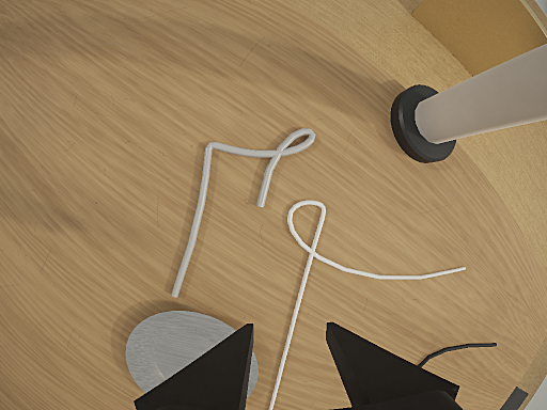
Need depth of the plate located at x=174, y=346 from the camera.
234mm
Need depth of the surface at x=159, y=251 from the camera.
234mm
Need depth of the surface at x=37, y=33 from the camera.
199mm
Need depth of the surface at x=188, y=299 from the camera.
239mm
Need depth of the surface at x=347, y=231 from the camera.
258mm
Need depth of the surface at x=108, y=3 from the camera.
213mm
